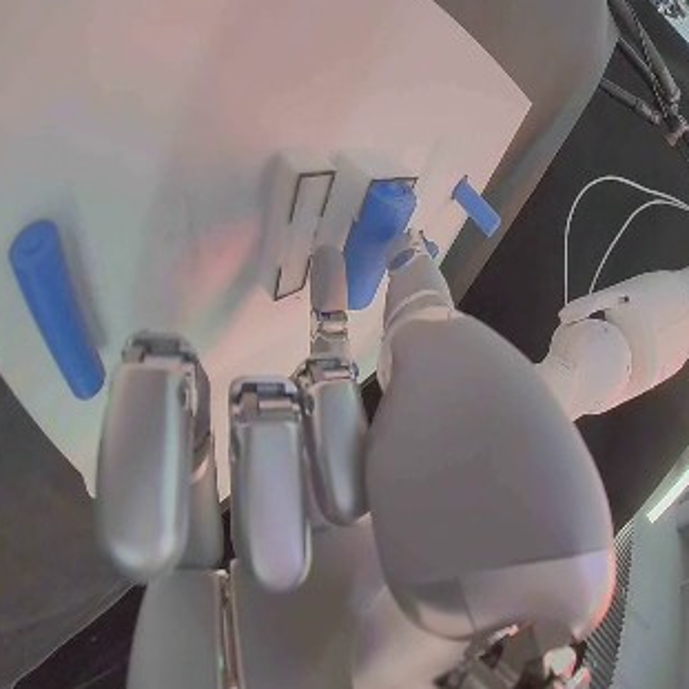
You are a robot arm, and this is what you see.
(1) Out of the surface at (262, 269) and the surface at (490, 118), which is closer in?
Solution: surface at (262, 269)
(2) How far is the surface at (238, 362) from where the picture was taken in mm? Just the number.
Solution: 172
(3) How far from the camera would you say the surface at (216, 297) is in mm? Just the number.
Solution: 126
